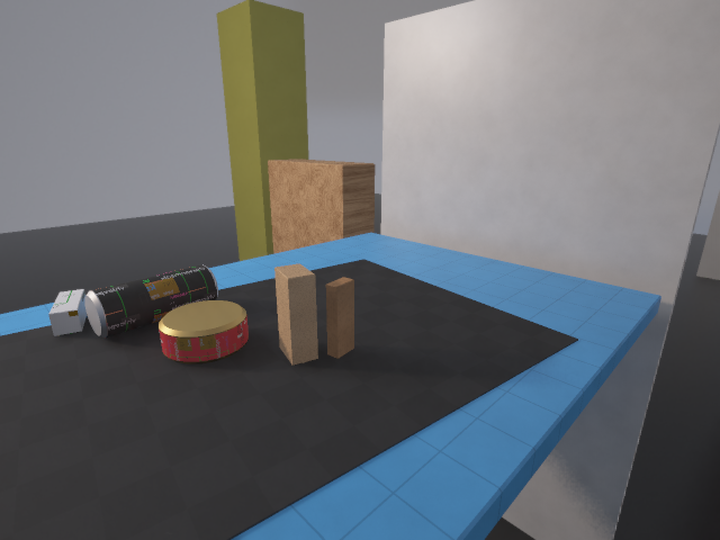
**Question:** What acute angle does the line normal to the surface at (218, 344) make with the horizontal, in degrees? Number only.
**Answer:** 0

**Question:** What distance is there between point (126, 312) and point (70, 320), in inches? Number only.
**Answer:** 3

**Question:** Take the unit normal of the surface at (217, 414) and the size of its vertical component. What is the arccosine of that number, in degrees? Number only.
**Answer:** 0

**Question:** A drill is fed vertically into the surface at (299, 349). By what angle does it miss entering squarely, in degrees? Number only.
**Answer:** 90

